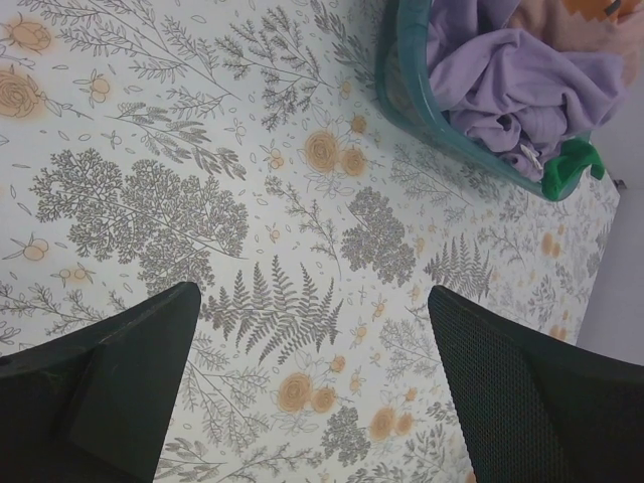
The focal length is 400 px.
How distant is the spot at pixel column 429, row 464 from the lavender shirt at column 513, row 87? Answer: That's roughly 0.479 m.
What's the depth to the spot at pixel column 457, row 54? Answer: I'd say 0.341 m.
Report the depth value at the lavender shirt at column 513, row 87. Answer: 0.354 m from the camera.
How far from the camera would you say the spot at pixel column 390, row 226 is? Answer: Roughly 0.444 m.
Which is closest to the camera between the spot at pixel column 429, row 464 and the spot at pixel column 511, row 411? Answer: The spot at pixel column 511, row 411 sits closer.
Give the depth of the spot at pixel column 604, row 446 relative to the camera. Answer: Its depth is about 0.060 m.
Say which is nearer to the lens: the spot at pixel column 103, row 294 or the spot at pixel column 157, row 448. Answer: The spot at pixel column 157, row 448 is nearer the lens.
